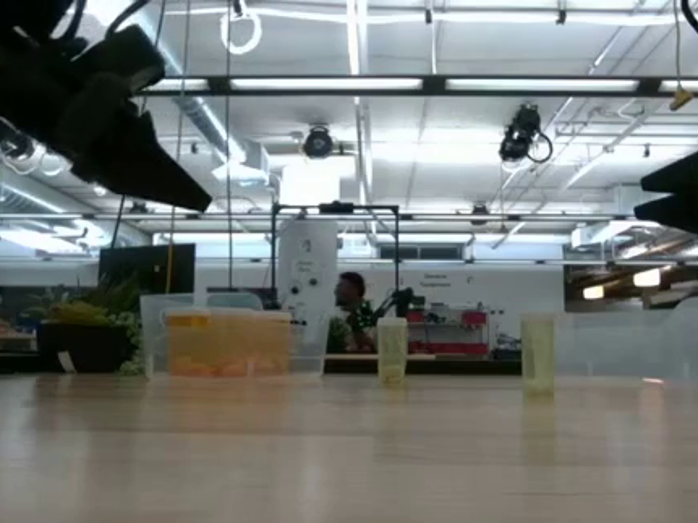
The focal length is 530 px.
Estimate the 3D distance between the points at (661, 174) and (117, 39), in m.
0.424
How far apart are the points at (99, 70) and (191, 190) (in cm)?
10.8
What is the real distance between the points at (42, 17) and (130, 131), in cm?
10.4
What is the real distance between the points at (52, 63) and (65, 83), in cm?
1.5
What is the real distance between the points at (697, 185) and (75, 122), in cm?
43.0
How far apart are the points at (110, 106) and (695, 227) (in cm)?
45.4
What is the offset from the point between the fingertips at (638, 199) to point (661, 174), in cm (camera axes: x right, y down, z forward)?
0.3, -1.5, -2.9
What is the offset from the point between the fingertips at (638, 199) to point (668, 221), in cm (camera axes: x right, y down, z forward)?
2.9, 1.7, 0.9
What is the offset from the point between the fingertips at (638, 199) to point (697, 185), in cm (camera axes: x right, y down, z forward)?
2.0, -0.3, -4.7
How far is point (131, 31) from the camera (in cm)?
38.8
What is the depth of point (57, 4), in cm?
37.5
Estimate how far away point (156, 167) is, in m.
0.394
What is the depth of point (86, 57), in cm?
38.0
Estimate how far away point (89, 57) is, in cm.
38.0
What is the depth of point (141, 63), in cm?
39.2
